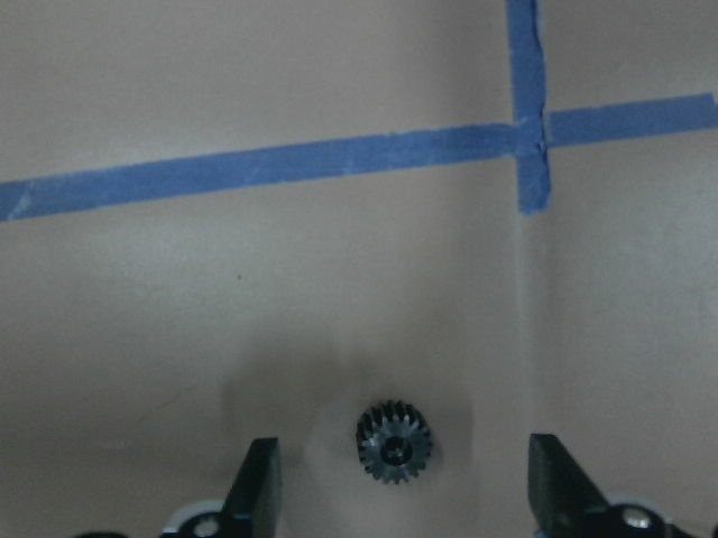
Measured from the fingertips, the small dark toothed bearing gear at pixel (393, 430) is 1.2 centimetres away.
